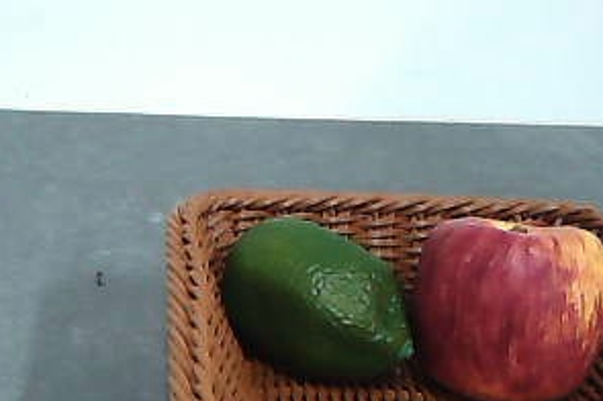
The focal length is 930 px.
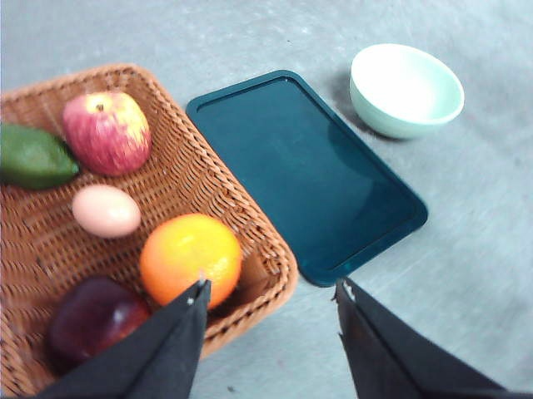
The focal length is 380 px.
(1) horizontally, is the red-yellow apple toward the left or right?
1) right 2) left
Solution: 2) left
